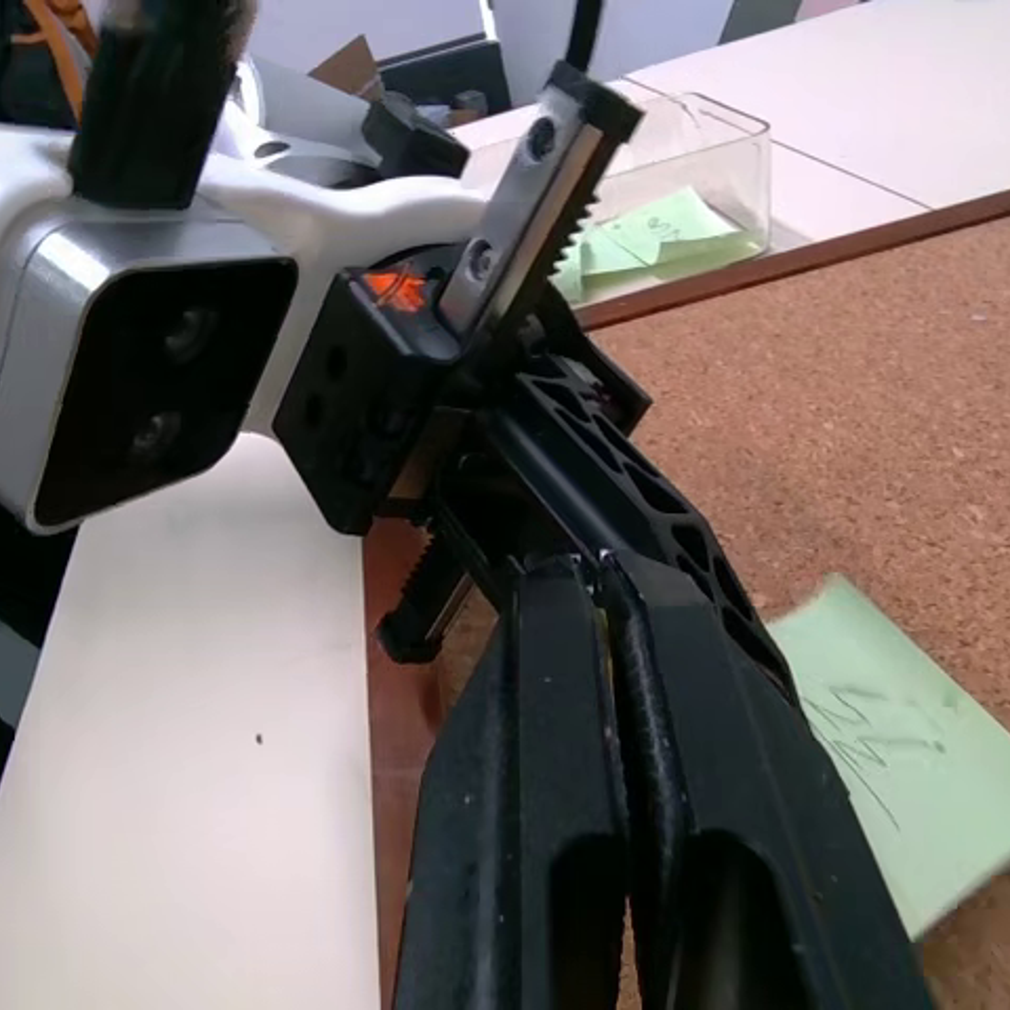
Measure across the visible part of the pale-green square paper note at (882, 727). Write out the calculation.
Physical size: about 6.3 cm
Endpoints: (791, 611), (997, 874)
Size in the image = sqrt((997 - 791)^2 + (874 - 611)^2) = 334 px
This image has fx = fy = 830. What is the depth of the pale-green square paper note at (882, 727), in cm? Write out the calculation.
Depth = focal length * physical size / size in the image = 830 * 6.3 / 334 = 15.7 cm
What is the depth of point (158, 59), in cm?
9.4
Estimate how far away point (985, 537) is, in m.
0.194
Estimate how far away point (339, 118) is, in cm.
17.8
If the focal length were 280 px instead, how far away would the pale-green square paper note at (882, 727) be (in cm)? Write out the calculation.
Depth = focal length * physical size / size in the image = 280 * 6.3 / 334 = 5.3 cm
